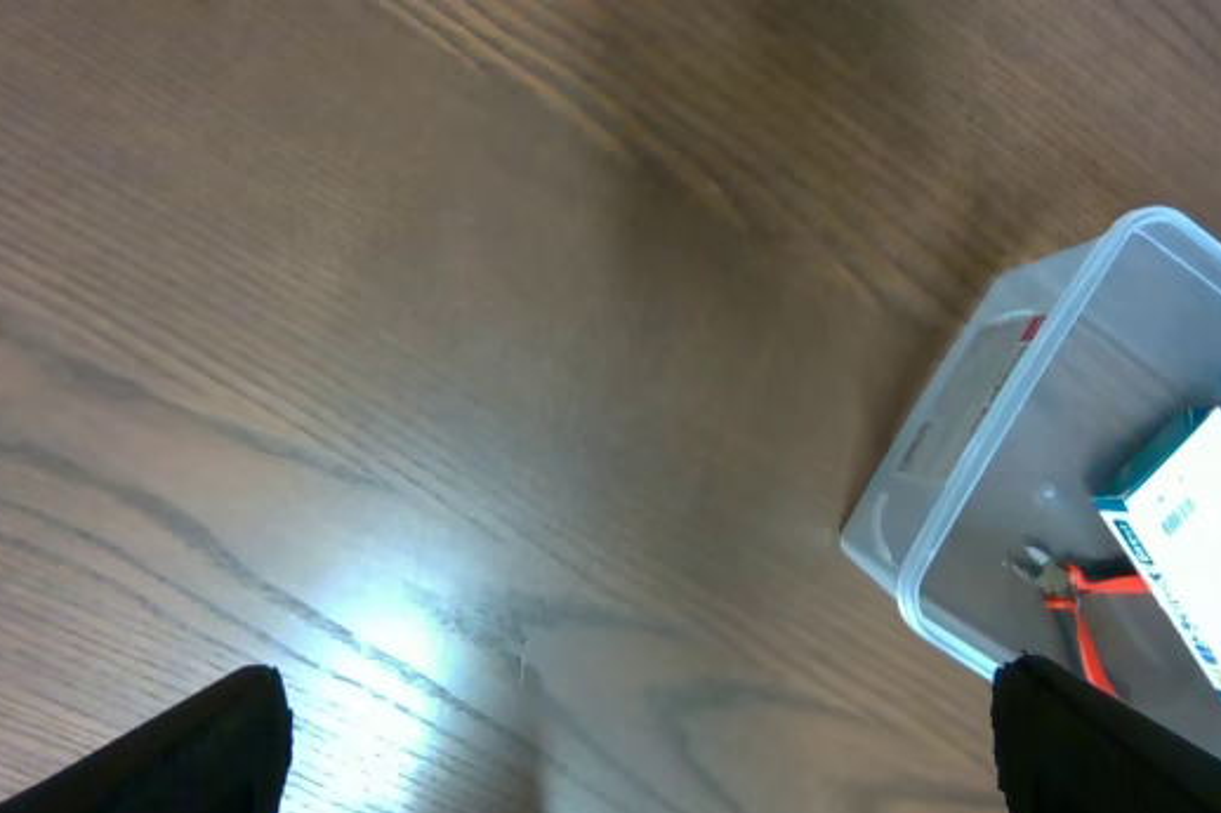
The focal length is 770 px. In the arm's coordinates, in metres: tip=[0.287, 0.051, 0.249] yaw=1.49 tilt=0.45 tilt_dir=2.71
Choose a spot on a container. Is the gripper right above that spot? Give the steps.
Container: at (1130, 331)
Spot straight below the gripper: (570, 480)
Gap right in the image ~ 0.279 m
Gap up in the image ~ 0.075 m
Image right, in the arm's axes = (cos(yaw), sin(yaw)) = (cos(1.49), sin(1.49)) = (0.081, 0.997)
Image up, in the arm's axes = (-sin(yaw), cos(yaw)) = (-0.997, 0.081)
Move = gap right * image right + gap up * image up = 0.279 * (0.081, 0.997) + 0.075 * (-0.997, 0.081) = (-0.052, 0.284) m
Goal = tip + move = (0.287, 0.051) + (-0.052, 0.284) = (0.235, 0.335) m
Distance to move = sqrt((-0.052)**2 + 0.284**2) = 0.289 m
Lined up (within 0.02 m)? 0.289 >= 0.02, so no
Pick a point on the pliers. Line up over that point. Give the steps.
Pliers: at (1064, 580)
Spot straight below the gripper: (570, 480)
Gap right in the image ~ 0.250 m
Gap up in the image ~ -0.053 m
Image right, in the arm's axes = (cos(yaw), sin(yaw)) = (cos(1.49), sin(1.49)) = (0.081, 0.997)
Image up, in the arm's axes = (-sin(yaw), cos(yaw)) = (-0.997, 0.081)
Move = gap right * image right + gap up * image up = 0.250 * (0.081, 0.997) + (-0.053) * (-0.997, 0.081) = (0.073, 0.245) m
Goal = tip + move = (0.287, 0.051) + (0.073, 0.245) = (0.360, 0.296) m
Distance to move = sqrt(0.073**2 + 0.245**2) = 0.256 m
Lined up to begin with (within 0.02 m)? 0.256 >= 0.02, so no
